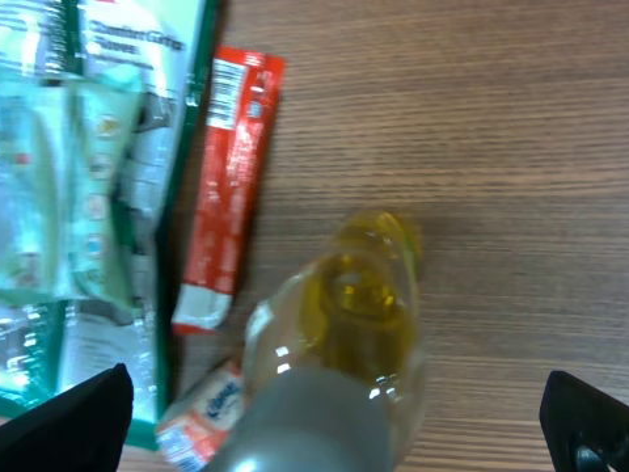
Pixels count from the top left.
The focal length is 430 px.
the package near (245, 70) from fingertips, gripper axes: 5cm left / 6cm up / 15cm forward
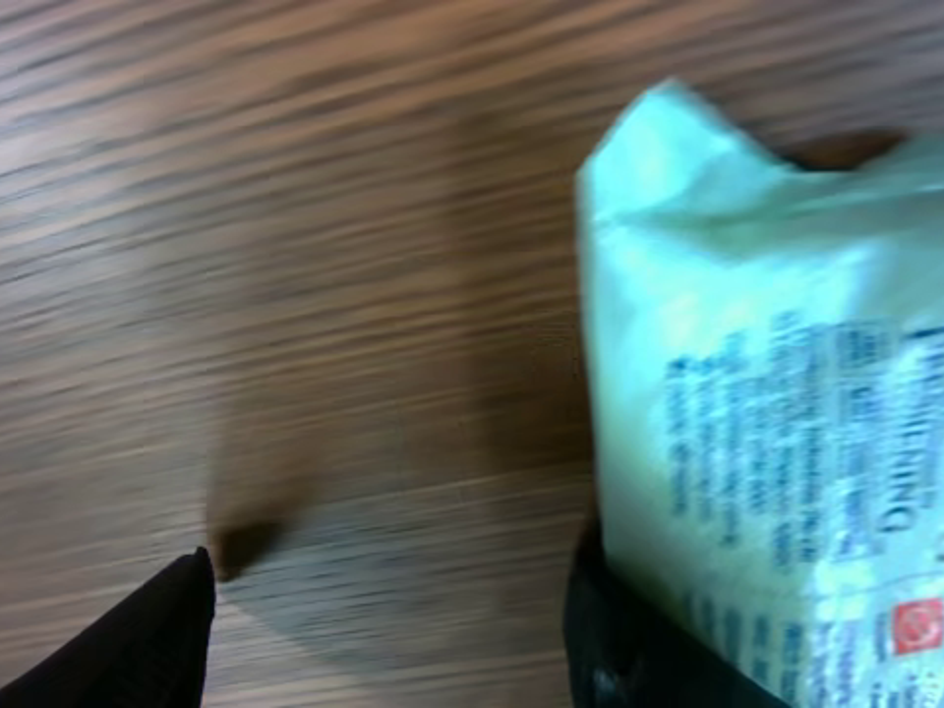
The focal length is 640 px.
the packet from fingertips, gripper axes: 4cm right / 5cm up / 1cm back
